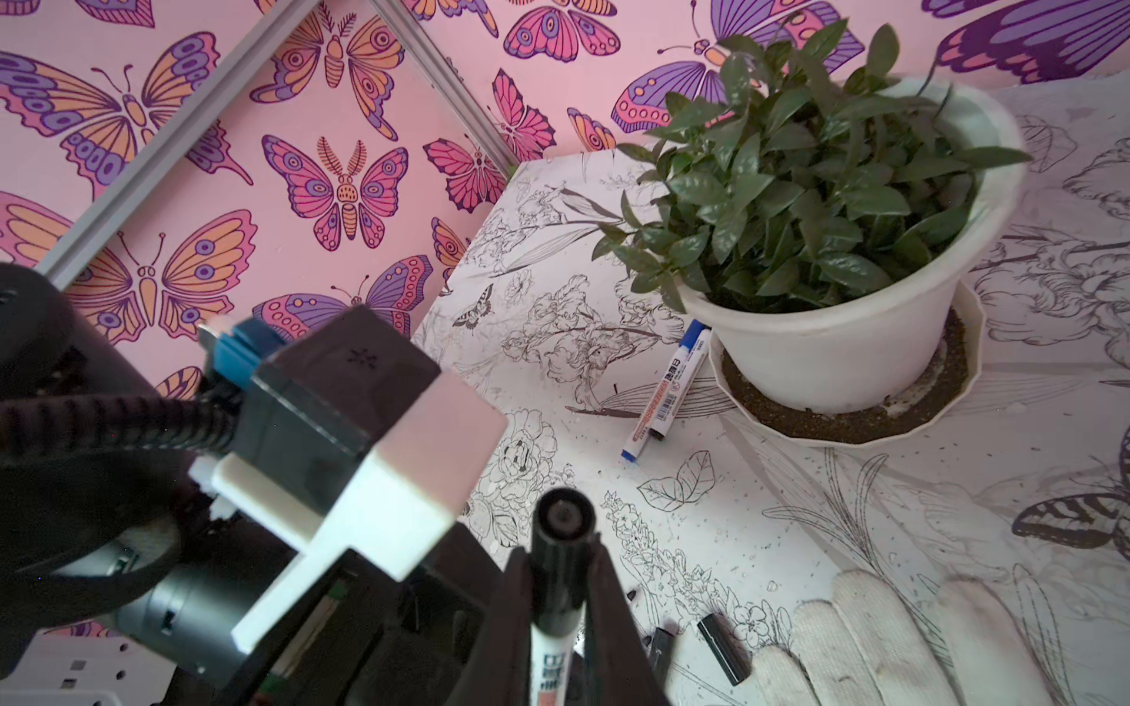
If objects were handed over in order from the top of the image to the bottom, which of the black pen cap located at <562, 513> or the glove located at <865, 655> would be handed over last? the glove
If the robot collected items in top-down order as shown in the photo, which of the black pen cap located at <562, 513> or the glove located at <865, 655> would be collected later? the glove
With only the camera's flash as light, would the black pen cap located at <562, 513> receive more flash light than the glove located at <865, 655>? yes
